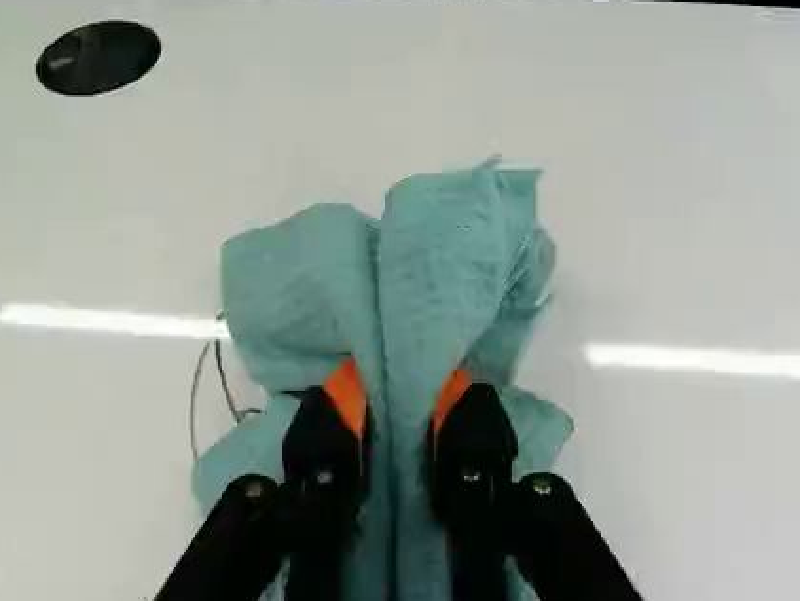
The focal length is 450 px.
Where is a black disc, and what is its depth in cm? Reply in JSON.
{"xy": [99, 59], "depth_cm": 32.7}
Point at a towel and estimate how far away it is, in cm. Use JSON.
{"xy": [467, 241], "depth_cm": 16.4}
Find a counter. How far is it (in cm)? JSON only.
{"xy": [761, 213], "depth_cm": 26.4}
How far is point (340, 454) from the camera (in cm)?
12.2
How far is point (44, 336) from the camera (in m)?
0.219
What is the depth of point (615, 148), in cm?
28.9
